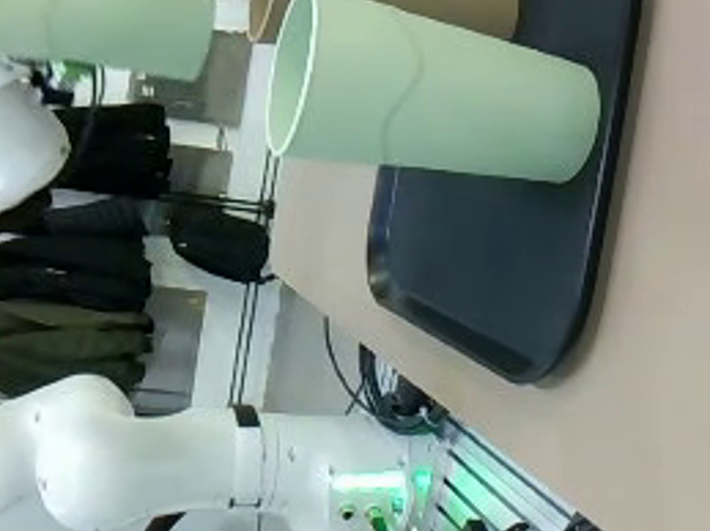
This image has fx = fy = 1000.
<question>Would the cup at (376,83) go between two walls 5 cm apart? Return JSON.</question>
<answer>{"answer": false}</answer>
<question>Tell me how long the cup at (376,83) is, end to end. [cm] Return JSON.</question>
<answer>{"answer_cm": 17.1}</answer>
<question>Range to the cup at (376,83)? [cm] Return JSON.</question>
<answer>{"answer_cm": 45.3}</answer>
